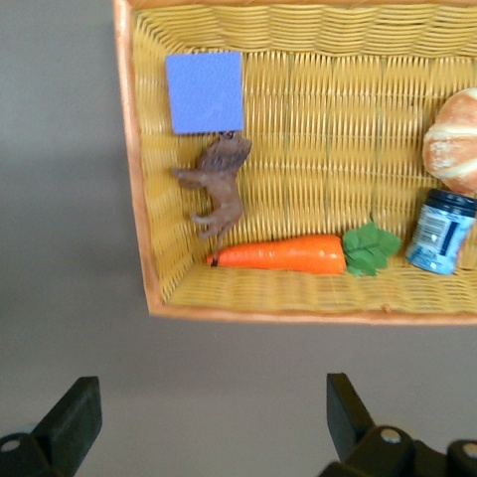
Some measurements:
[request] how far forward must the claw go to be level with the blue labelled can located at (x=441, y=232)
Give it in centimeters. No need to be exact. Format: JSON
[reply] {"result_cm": 21}
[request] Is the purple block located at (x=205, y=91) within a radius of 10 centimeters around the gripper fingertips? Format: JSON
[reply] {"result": false}
